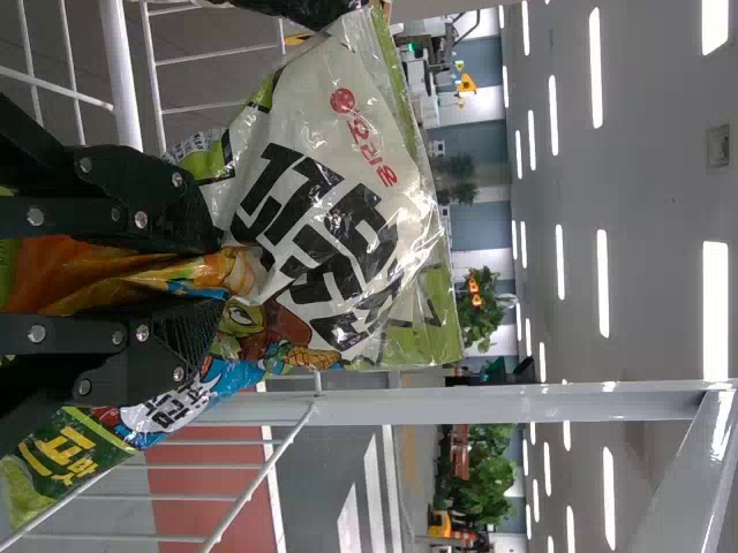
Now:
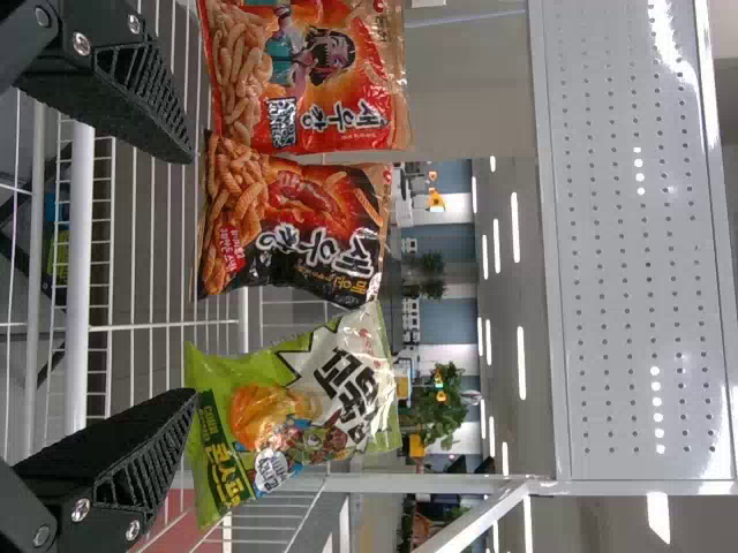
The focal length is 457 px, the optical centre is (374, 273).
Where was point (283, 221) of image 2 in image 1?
out of view
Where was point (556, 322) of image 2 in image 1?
out of view
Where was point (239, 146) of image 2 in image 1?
out of view
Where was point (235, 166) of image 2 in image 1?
out of view
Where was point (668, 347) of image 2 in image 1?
out of view
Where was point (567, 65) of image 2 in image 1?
out of view
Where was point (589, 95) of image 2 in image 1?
out of view
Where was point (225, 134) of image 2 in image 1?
out of view
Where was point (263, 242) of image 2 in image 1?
out of view
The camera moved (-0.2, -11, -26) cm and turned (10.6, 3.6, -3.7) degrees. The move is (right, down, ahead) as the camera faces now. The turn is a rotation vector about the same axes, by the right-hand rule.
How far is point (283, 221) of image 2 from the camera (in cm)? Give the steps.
In image 1: out of view, so can't triangulate
Estimated depth ≈ 44.1 cm
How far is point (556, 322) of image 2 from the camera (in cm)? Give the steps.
In image 1: out of view, so can't triangulate
Estimated depth ≈ 48.4 cm
